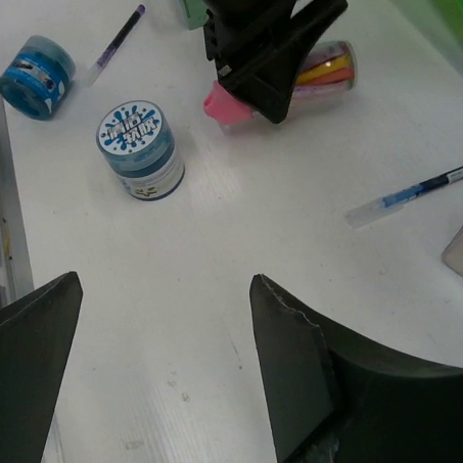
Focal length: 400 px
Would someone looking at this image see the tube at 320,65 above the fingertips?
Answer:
Yes.
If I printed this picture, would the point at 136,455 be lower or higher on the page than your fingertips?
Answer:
The point at 136,455 is lower in the picture.
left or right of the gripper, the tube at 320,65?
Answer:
It's right for the tube at 320,65.
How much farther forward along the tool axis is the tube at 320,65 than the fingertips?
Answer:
0.257 m.
